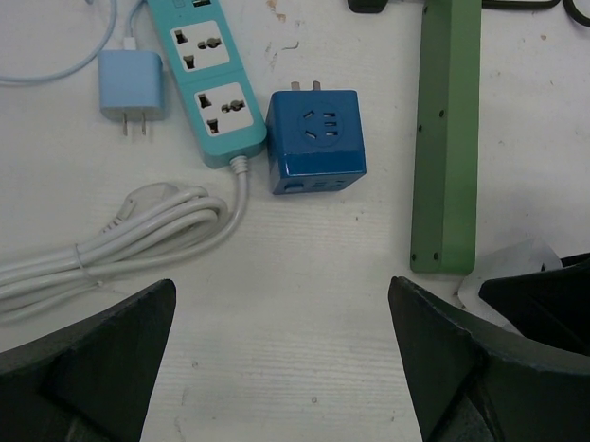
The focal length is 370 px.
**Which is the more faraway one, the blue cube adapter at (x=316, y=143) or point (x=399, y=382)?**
I think point (x=399, y=382).

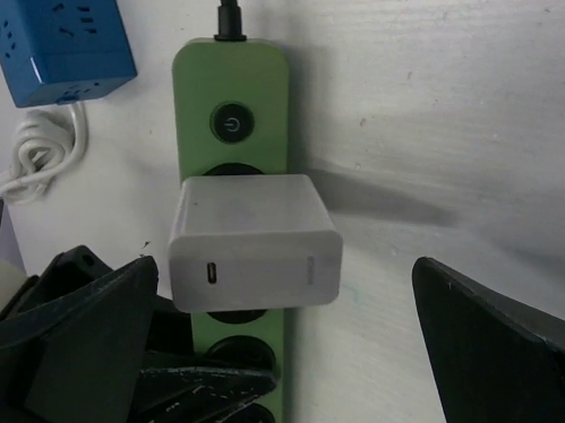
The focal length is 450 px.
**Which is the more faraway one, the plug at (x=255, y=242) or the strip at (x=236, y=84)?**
I think the strip.

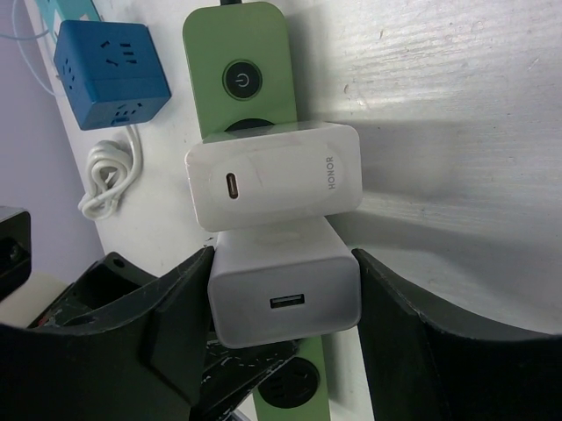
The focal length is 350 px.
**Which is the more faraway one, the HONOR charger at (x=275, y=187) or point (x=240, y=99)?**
I think point (x=240, y=99).

